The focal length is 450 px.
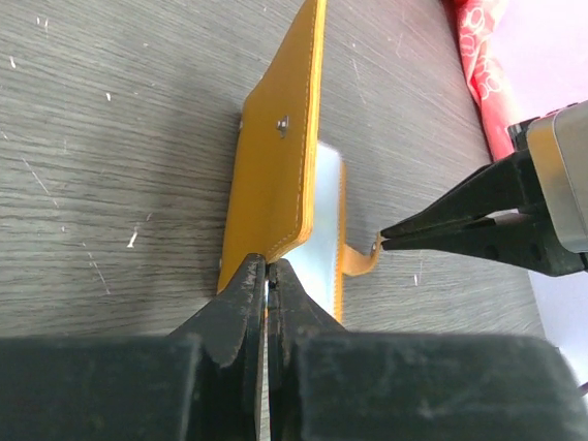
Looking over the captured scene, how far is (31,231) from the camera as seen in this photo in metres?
0.135

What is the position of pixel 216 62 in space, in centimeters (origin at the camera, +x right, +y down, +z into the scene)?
(-4.0, -8.1, 22.7)

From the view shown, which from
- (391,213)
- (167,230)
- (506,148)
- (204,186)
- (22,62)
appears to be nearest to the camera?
(22,62)

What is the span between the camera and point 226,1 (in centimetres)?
24.7

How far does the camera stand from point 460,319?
15.09 inches

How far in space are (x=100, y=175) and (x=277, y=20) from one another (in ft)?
0.582

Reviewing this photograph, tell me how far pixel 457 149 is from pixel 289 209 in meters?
0.429

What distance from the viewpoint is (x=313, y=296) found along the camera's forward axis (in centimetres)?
22.2

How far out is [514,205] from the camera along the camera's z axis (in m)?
0.190

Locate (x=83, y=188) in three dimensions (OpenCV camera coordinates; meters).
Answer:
(-0.074, -0.011, 0.152)

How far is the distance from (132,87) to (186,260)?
75mm

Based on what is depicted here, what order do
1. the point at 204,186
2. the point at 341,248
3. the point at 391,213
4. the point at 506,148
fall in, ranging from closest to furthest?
the point at 204,186, the point at 341,248, the point at 391,213, the point at 506,148

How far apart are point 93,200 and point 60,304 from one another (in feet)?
0.124

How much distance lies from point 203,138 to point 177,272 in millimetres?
65

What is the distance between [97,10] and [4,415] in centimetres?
18.7

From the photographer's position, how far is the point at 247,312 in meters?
0.097

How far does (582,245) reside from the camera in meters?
0.135

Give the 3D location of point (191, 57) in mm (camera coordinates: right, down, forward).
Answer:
(-50, -79, 213)

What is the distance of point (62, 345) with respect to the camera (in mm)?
34

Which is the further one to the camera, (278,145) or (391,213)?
(391,213)

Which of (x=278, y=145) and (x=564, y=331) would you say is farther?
(x=564, y=331)

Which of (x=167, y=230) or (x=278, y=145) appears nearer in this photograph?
(x=278, y=145)

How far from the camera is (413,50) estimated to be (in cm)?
48.6
